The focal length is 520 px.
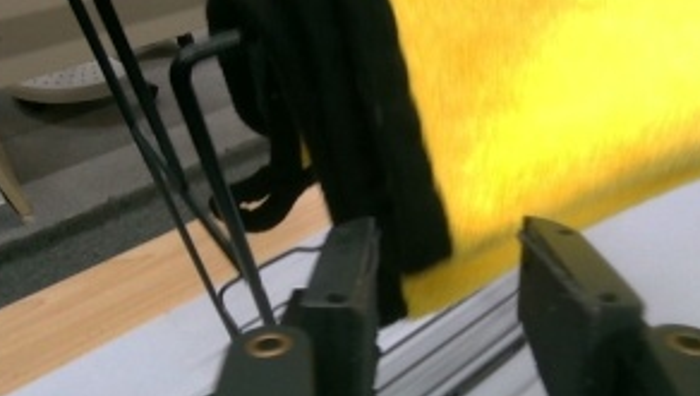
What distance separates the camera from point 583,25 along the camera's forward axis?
0.478 ft

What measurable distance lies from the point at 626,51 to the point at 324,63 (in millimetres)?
89

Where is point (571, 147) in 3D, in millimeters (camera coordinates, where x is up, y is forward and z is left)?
(13, 132, -58)

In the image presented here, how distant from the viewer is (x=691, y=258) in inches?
15.47

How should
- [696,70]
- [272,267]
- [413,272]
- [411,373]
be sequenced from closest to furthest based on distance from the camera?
[413,272]
[696,70]
[411,373]
[272,267]

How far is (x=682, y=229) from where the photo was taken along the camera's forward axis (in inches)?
16.35

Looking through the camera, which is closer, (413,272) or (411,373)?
(413,272)

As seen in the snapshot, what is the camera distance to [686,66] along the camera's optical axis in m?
0.147

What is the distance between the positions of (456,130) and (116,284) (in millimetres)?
377

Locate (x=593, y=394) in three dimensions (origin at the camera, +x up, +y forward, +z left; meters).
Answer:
(-0.026, 0.065, -0.032)

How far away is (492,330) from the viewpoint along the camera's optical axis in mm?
356

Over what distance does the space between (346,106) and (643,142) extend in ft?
0.273

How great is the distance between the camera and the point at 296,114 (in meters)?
0.133

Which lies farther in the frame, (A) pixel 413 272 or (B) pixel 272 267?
(B) pixel 272 267

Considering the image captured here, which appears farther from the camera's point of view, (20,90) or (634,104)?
(20,90)

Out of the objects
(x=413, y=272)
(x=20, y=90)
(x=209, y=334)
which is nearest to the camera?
(x=413, y=272)

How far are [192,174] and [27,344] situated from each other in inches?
44.20

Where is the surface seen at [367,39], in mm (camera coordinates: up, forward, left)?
(35, 117, -4)

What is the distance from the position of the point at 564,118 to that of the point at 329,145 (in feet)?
0.212

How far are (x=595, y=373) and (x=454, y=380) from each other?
285 mm

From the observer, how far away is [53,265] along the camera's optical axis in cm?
125.7

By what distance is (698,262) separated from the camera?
0.388m

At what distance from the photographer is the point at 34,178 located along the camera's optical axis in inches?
58.66
